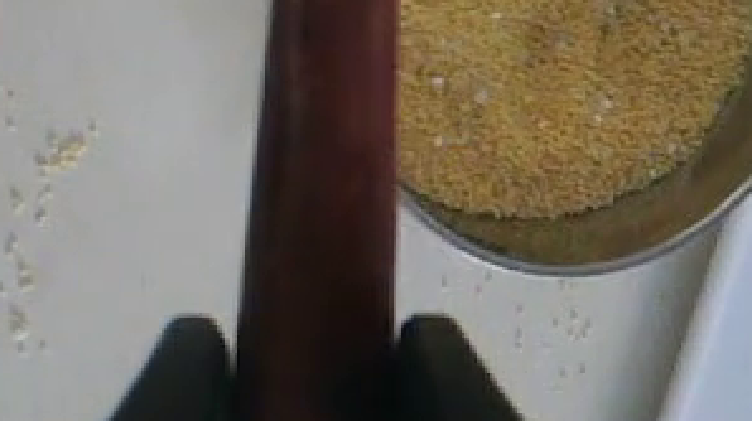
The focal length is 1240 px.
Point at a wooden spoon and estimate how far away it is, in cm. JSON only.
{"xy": [316, 271], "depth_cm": 10.8}
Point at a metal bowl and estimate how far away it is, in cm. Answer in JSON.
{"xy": [677, 207], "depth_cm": 30.5}
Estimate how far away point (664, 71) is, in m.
0.32
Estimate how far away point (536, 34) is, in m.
0.31
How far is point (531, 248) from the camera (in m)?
0.29
